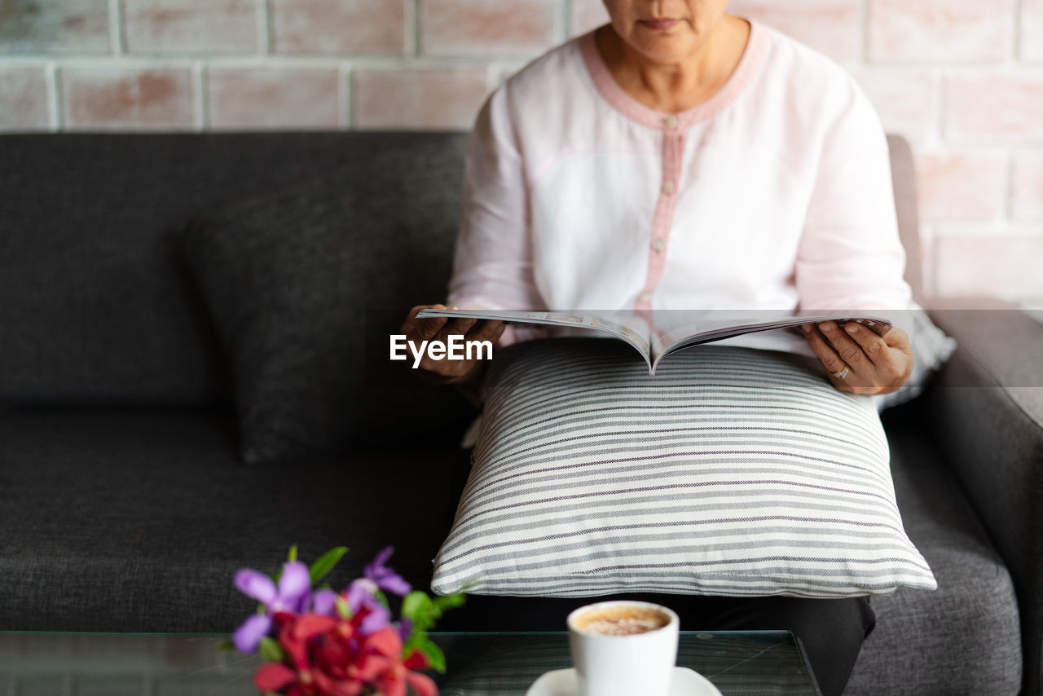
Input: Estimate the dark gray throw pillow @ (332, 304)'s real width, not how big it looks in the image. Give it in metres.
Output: That'd be about 0.387 m.
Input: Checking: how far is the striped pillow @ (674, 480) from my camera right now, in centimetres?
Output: The camera is 122.8 cm from the striped pillow @ (674, 480).
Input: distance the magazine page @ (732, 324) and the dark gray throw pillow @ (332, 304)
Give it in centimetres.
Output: It's about 62.8 cm.
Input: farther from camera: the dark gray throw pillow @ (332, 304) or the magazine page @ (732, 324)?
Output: The dark gray throw pillow.
